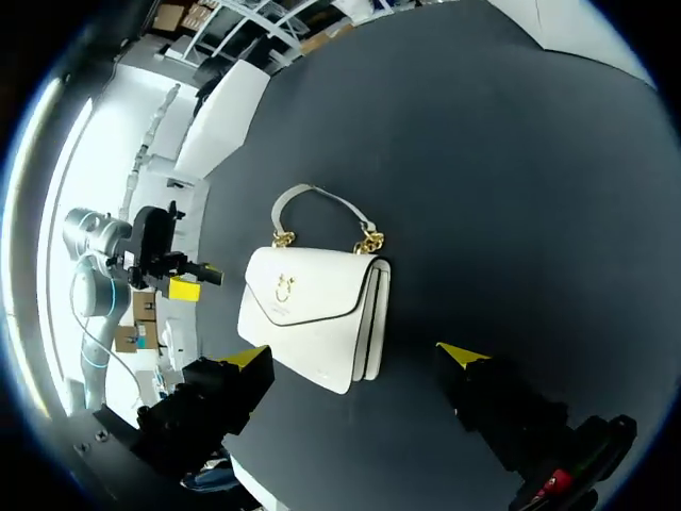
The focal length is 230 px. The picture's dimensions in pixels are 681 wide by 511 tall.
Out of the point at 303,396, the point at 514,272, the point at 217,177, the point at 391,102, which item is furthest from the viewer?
the point at 217,177

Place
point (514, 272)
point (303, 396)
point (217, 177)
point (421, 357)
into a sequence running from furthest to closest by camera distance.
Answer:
point (217, 177) > point (303, 396) > point (421, 357) > point (514, 272)

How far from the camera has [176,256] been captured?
283 millimetres

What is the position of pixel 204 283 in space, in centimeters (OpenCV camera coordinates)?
(-42.6, 5.5, 54.3)

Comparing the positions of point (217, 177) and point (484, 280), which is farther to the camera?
point (217, 177)

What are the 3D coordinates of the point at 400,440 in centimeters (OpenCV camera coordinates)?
(5.4, 20.1, 19.6)

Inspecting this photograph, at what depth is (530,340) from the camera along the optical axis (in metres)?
0.14

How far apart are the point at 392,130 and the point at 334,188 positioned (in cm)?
11.0

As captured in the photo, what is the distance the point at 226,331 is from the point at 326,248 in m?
0.34

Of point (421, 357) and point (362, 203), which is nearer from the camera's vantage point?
point (421, 357)

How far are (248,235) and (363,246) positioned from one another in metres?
0.28

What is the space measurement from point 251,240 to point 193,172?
592 millimetres

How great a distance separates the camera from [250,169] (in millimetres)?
450

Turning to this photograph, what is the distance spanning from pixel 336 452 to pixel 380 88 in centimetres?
54.9

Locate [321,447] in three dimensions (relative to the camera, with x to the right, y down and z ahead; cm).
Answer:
(-4.8, 27.8, 25.7)

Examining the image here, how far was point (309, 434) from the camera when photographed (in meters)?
0.27

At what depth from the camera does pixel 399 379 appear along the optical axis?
210 mm

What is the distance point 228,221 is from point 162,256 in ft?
0.81

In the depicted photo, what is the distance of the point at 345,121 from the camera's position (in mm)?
297

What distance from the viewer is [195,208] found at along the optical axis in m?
0.71

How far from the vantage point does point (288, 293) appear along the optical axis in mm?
233

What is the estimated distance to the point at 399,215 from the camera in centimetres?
23.2

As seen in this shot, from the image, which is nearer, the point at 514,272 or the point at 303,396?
the point at 514,272
